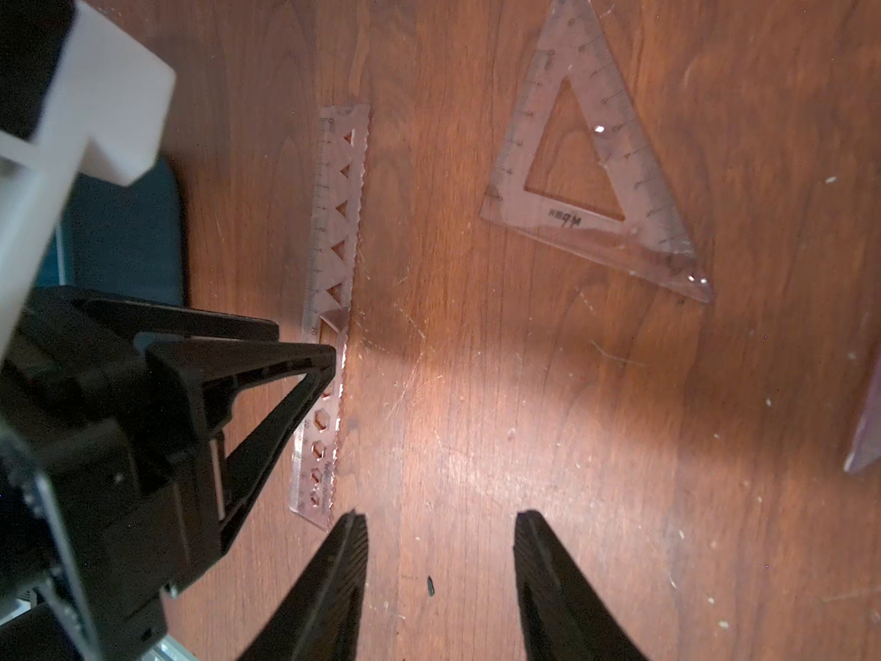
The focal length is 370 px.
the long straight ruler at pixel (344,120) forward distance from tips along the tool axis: 13.6 cm
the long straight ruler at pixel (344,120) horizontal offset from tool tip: left 5.0 cm
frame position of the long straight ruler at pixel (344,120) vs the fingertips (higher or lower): higher
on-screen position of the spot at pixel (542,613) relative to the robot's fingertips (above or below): below
